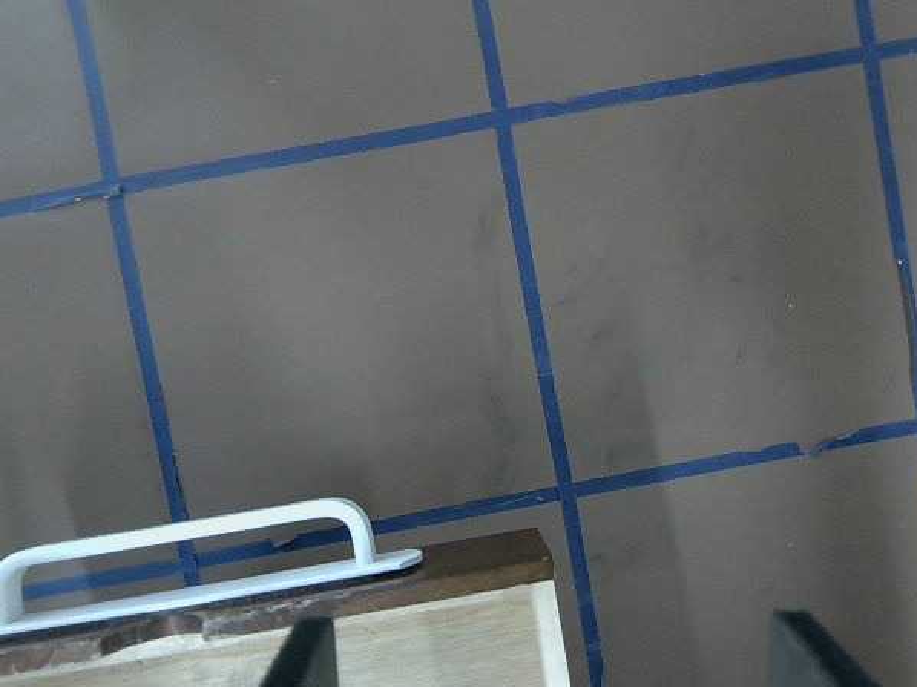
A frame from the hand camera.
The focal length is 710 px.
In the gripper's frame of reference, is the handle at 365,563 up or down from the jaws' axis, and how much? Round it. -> Shift 0.04 m down.
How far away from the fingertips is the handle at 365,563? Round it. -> It measures 0.17 m.
